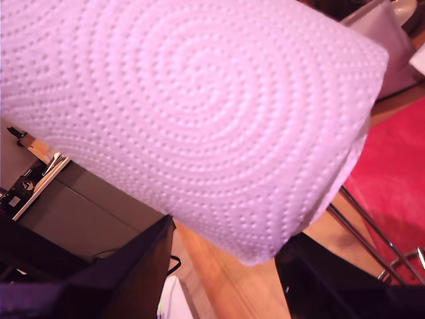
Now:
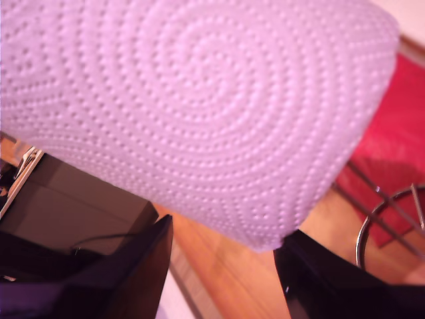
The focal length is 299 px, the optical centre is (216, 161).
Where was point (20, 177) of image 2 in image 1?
[49, 174]
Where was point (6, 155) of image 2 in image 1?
[38, 151]
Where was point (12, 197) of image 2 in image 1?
[38, 193]
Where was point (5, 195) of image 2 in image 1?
[32, 190]
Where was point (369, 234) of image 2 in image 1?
hidden
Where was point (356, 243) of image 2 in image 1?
hidden
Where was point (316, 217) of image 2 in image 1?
hidden
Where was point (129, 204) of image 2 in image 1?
[145, 215]
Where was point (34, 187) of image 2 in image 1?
[59, 186]
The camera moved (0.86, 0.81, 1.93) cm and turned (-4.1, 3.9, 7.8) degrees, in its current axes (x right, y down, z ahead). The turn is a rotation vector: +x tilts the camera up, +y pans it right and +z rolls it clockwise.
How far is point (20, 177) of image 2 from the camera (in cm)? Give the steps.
In image 1: (49, 174)
Lens distortion: small
Corrected for the turn = (49, 174) rotated by (4.1, -3.9, -7.8) degrees = (24, 178)
Parallax in x = 24 − 20 = 4 px, too small to triangulate
Depth ≈ 235.9 cm
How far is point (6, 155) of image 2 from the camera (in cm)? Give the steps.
In image 1: (38, 151)
Lens distortion: small
Corrected for the turn = (38, 151) rotated by (4.1, -3.9, -7.8) degrees = (8, 156)
Parallax in x = 8 − 6 = 2 px, too small to triangulate
Depth ≈ 299.6 cm
